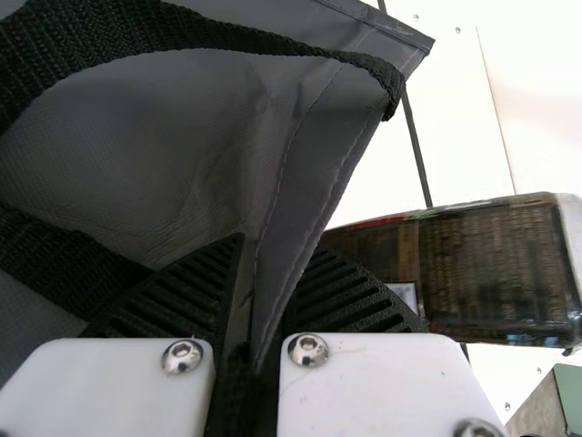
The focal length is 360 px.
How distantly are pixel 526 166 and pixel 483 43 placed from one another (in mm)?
263

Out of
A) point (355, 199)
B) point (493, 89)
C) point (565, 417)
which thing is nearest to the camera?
point (355, 199)

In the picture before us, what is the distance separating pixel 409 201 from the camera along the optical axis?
0.505 meters

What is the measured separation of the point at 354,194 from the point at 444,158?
225mm

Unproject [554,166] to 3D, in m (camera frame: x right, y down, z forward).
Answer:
(0.488, -0.086, 0.650)

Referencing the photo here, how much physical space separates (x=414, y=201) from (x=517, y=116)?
1.179ft

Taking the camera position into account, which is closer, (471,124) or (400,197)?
(400,197)

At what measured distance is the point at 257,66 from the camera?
22.3 centimetres

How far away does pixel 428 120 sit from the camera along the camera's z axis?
56.5cm

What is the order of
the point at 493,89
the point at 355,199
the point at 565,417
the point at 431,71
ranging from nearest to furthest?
the point at 355,199 → the point at 431,71 → the point at 493,89 → the point at 565,417

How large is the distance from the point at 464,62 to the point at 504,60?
0.093 meters

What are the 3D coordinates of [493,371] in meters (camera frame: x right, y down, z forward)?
(0.325, 0.255, 0.564)

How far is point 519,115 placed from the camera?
2.234 feet

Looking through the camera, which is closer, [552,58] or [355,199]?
[355,199]

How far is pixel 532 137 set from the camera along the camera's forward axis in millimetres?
670

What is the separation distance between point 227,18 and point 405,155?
36.1 cm

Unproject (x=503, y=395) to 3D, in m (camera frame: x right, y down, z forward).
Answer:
(0.346, 0.297, 0.571)

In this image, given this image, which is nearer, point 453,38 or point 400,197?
point 400,197

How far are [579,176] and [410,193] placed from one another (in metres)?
0.361

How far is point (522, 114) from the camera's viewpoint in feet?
2.224

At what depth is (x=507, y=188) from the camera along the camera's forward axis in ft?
2.271

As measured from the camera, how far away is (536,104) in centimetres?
65.6

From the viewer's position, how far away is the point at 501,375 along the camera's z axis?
0.577 m
